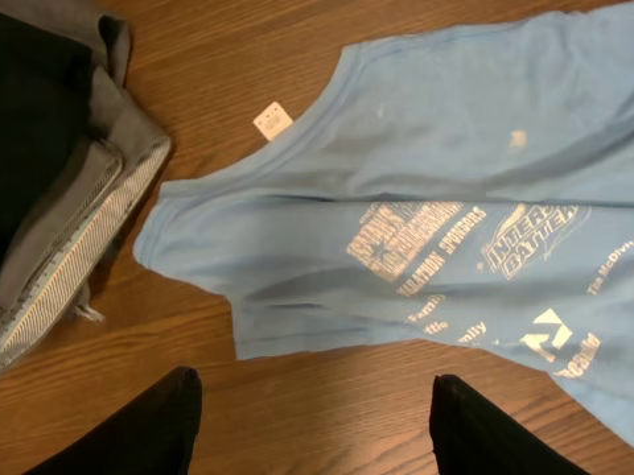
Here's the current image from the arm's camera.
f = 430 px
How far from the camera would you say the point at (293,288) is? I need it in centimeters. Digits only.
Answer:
37
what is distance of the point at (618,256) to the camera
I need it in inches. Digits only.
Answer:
14
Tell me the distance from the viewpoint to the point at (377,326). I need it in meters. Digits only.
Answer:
0.37
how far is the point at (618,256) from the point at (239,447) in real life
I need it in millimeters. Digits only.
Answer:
368
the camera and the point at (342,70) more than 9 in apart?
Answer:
Yes.
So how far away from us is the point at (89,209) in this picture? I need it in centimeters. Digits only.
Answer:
32
